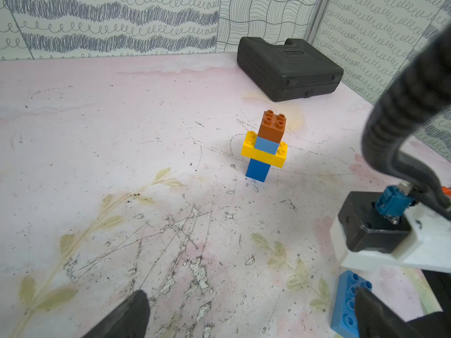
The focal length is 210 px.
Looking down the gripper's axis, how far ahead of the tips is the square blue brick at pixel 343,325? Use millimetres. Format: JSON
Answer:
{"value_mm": 71}
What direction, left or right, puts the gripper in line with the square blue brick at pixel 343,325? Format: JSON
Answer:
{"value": "right"}
